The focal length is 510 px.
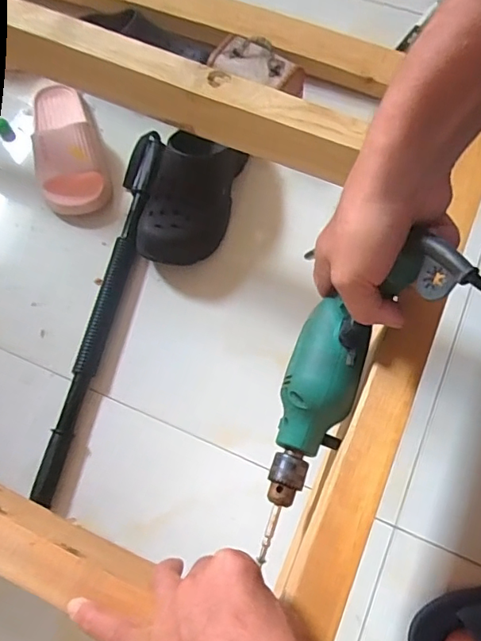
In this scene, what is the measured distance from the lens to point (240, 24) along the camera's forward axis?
0.783 meters

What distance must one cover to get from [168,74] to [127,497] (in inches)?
19.10

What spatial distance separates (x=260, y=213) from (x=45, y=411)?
0.401 metres

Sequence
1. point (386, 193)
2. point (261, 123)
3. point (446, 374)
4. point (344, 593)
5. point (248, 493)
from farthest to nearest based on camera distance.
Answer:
point (446, 374) > point (248, 493) > point (261, 123) > point (344, 593) > point (386, 193)

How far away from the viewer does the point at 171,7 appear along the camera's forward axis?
2.601 ft

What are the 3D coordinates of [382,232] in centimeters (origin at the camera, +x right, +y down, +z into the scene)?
(8.6, -5.4, 31.0)

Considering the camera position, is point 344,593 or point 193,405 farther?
point 193,405

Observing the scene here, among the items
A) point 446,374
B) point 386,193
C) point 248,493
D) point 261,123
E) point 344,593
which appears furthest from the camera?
point 446,374

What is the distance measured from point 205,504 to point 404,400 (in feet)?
1.088

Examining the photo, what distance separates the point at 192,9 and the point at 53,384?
1.978ft

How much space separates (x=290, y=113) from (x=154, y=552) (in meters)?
0.509

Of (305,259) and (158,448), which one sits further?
(305,259)

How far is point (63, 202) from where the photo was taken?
0.732m

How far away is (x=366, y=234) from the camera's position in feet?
1.016

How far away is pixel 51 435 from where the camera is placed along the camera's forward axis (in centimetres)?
63.0

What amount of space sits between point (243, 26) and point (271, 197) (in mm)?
279

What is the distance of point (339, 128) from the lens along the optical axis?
483 mm

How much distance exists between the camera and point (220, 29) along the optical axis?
79.3 centimetres

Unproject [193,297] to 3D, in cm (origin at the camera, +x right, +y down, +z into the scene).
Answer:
(-6.6, -3.3, 71.2)

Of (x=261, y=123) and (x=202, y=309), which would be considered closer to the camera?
(x=261, y=123)

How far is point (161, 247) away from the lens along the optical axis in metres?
0.666

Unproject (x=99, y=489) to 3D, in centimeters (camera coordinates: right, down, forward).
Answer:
(-17.4, 20.8, 62.7)

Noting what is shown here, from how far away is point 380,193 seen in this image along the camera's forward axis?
0.994 feet
